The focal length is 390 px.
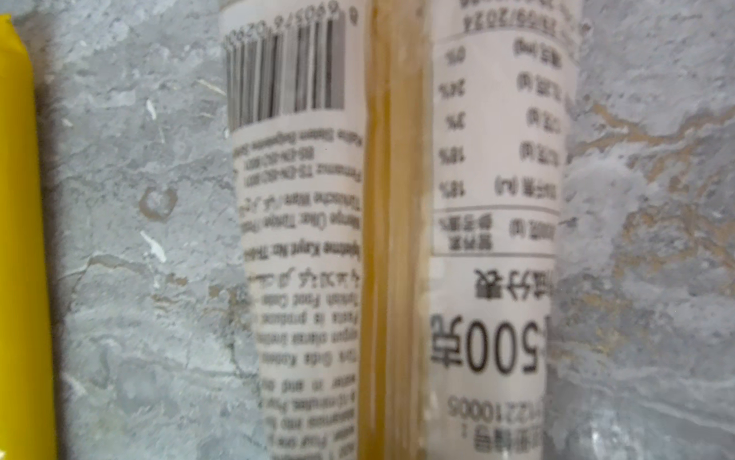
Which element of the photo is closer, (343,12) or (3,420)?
(343,12)

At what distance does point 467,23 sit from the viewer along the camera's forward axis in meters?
0.07

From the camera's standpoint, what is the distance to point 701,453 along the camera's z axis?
0.273 feet

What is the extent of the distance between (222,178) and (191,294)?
3.6cm

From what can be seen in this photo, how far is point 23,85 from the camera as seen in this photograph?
139mm

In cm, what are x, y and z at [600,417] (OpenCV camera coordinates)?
(6.0, 4.5, 9.0)

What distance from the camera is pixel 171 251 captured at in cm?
13.0

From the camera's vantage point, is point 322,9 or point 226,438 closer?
point 322,9

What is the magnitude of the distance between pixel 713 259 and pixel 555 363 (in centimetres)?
4.5

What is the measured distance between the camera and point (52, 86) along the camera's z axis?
0.484 feet

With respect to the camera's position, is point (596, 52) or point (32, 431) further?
point (32, 431)

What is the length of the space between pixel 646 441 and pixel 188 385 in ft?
0.43

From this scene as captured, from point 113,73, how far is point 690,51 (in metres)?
0.17

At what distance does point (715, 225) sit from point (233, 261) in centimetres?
13.2

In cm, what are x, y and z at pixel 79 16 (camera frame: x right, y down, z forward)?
(-9.9, -6.9, 14.6)

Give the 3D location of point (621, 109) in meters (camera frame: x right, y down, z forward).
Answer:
(0.065, -0.029, 0.094)

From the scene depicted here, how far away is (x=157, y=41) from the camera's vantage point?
136mm

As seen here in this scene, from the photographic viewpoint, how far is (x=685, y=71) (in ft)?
0.29

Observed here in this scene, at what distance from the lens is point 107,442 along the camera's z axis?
13.4cm

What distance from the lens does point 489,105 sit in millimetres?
66

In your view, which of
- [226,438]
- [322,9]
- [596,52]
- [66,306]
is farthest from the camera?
[66,306]

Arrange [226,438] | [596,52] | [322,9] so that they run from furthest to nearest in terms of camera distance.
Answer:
[226,438]
[596,52]
[322,9]

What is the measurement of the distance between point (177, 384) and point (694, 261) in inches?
5.96
